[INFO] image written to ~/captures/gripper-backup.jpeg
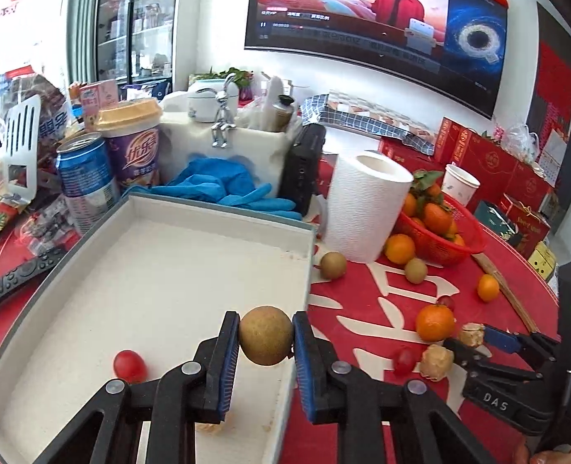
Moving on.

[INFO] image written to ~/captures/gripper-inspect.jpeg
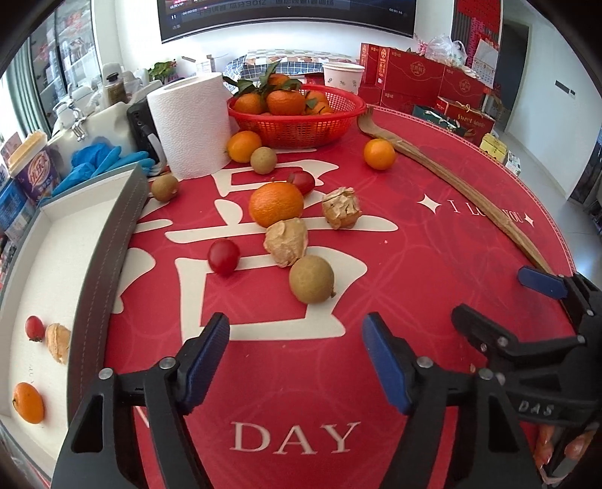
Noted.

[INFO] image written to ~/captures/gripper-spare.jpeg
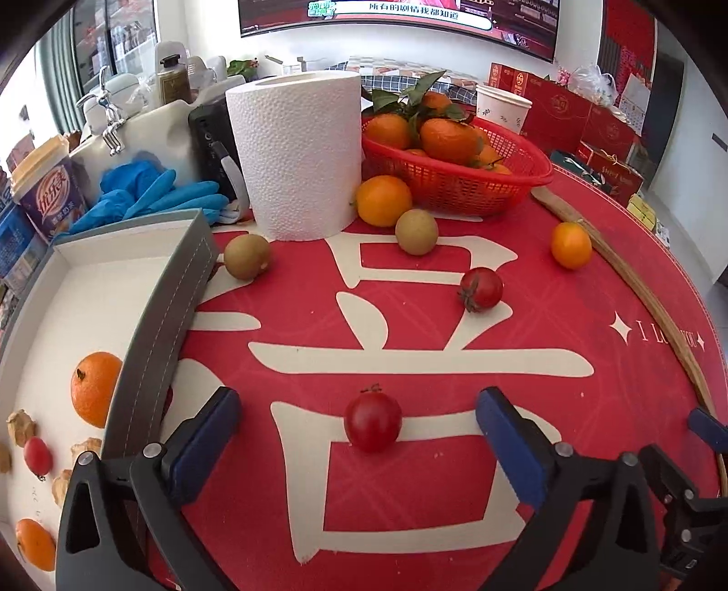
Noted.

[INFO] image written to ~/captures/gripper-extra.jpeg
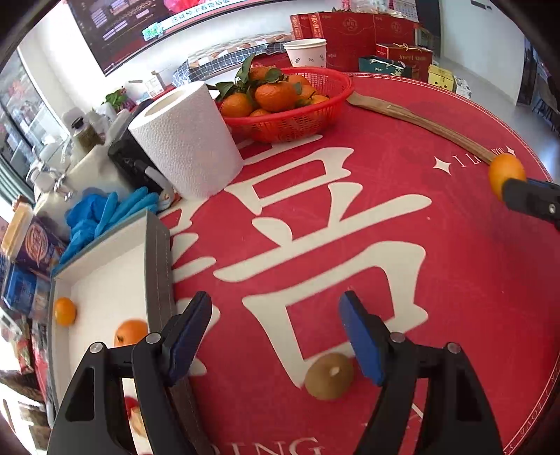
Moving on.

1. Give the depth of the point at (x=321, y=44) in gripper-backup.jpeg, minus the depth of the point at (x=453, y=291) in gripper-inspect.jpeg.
122.4cm.
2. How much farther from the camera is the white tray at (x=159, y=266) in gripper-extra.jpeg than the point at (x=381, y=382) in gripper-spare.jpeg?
2.9cm.
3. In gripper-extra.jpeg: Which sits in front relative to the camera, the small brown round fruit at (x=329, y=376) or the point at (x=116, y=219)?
The small brown round fruit at (x=329, y=376).
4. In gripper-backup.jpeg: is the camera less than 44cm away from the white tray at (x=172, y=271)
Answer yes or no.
Yes.
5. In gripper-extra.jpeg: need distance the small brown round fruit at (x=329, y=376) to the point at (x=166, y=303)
11.8cm.
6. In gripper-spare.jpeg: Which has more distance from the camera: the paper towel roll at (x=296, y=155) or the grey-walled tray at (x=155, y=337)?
The paper towel roll.
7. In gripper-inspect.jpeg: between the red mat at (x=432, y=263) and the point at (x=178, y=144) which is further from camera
The point at (x=178, y=144).
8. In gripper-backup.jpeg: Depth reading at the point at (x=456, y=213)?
33.8cm.
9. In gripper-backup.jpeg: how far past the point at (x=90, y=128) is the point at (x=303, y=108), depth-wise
126.2cm.
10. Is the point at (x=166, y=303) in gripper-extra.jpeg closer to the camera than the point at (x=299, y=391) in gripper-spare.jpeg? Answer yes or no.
No.
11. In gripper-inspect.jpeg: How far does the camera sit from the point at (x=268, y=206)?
14.3cm.
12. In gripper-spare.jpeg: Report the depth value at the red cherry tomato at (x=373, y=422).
9.0cm.
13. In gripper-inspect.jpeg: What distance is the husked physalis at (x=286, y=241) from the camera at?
13.5cm.
